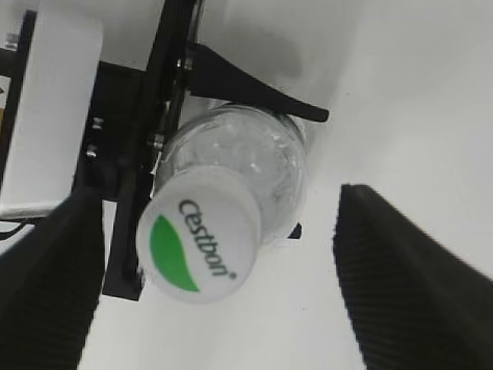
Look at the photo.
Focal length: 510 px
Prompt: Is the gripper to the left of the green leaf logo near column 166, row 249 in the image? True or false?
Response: False.

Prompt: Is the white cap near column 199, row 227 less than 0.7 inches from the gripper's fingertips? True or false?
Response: True.

